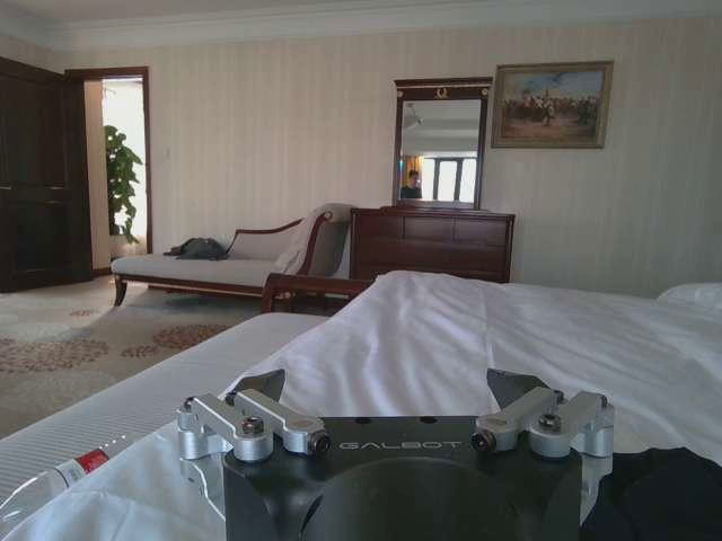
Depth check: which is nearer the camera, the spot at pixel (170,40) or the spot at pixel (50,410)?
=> spot at pixel (50,410)
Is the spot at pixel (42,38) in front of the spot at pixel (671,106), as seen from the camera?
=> no
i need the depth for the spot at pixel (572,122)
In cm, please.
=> 323
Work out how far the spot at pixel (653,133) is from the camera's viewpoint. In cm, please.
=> 312
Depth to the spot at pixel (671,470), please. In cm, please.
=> 36
